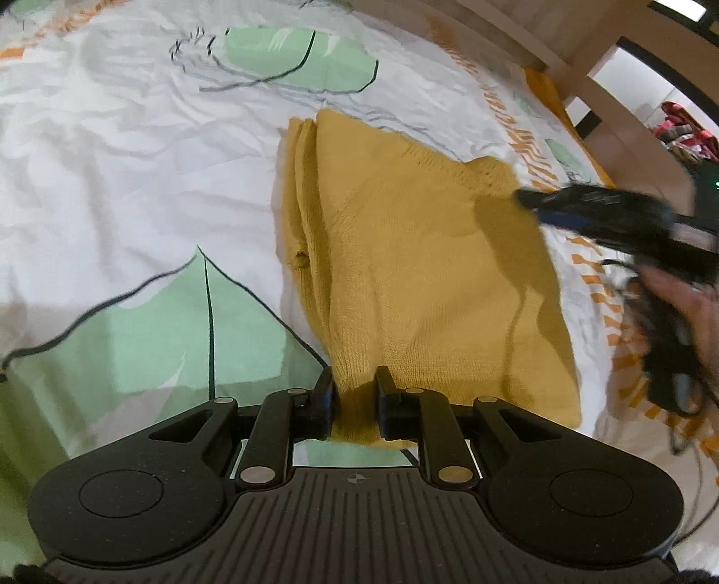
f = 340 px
- Tell me: pixel <225, 210> or pixel <520, 113>, which is nearer the camera? Format: JSON
- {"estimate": "pixel <225, 210>"}
- How far is pixel <565, 156> from where the picture was taken (centimetres)? No need to be exact. Format: JSON
- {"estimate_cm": 58}
- Say the depth of pixel <141, 225>. Report lengths in centimetres. No need to be exact. Format: JSON
- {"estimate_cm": 14}
- Could you check which is nearer to the camera, pixel <422, 68> or pixel <188, 258>? Format: JSON
- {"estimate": "pixel <188, 258>"}
